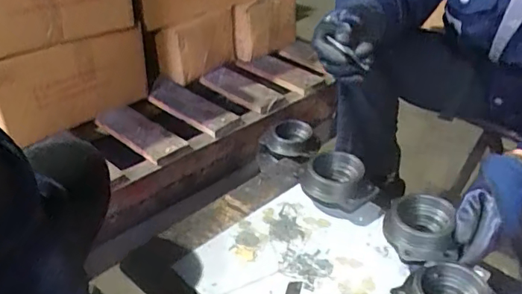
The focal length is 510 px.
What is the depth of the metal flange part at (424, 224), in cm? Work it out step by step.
Endpoints: (382, 227), (455, 227)
True size ≈ 9.8 cm
Apparent size = 455 − 382 = 73 px
Depth = focal length × true size ÷ apparent size = 510 × 9.8 ÷ 73 = 68.5 cm
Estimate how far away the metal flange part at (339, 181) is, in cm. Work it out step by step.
Endpoints: (302, 188), (378, 188)
True size ≈ 11.7 cm
Apparent size = 378 − 302 = 76 px
Depth = focal length × true size ÷ apparent size = 510 × 11.7 ÷ 76 = 78.5 cm
